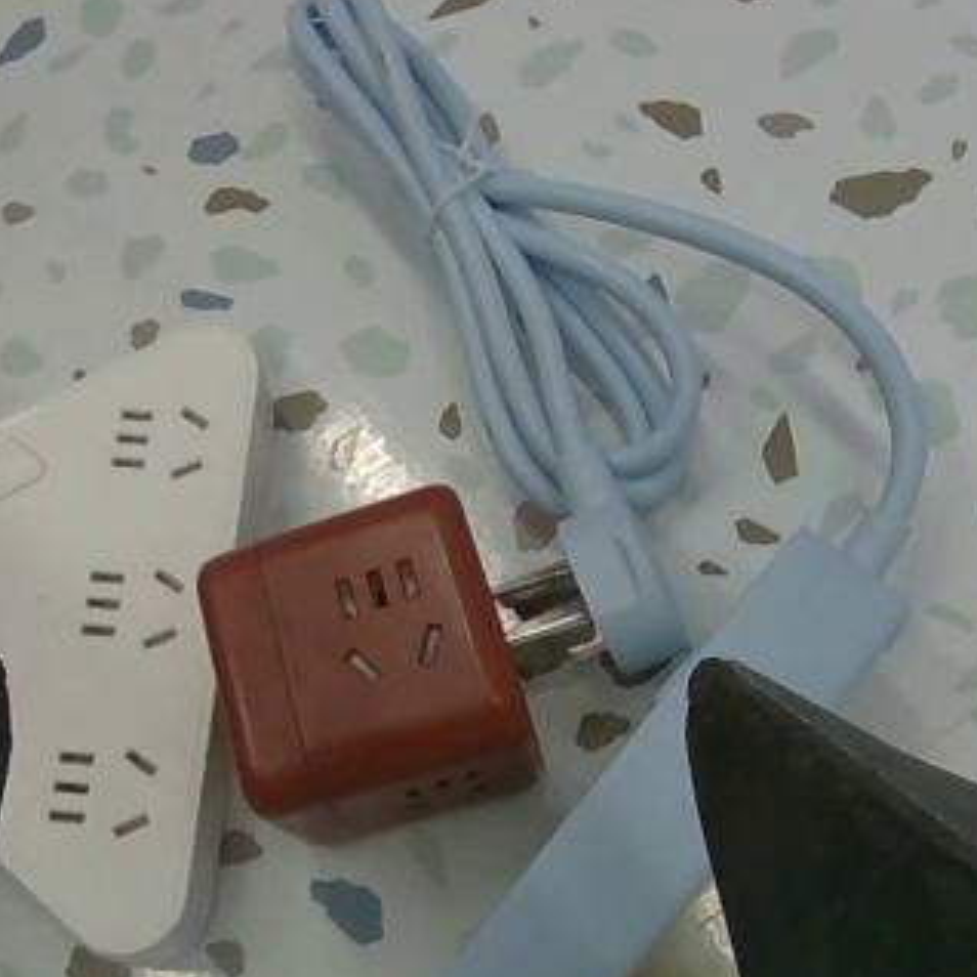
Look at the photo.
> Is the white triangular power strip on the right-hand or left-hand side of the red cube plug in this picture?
left
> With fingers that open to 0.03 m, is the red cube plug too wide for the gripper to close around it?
Yes
